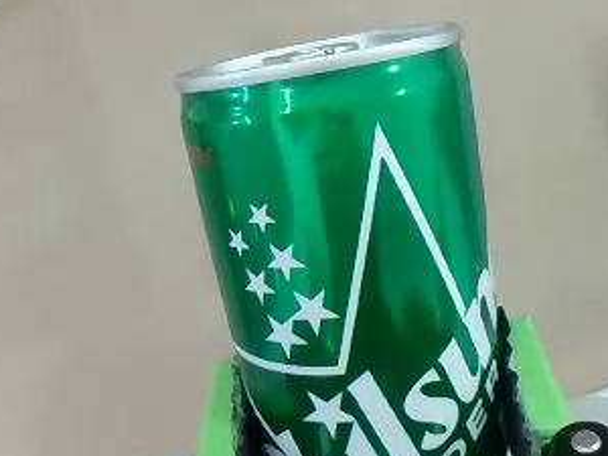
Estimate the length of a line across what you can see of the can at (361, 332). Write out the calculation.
True size: about 4.4 cm
Opposite edges: (235, 356), (494, 308)
Apparent size = sqrt((494 - 235)^2 + (356 - 308)^2) = 263 px
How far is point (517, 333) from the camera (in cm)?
13.7
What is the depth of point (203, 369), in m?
0.435
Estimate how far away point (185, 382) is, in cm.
43.6
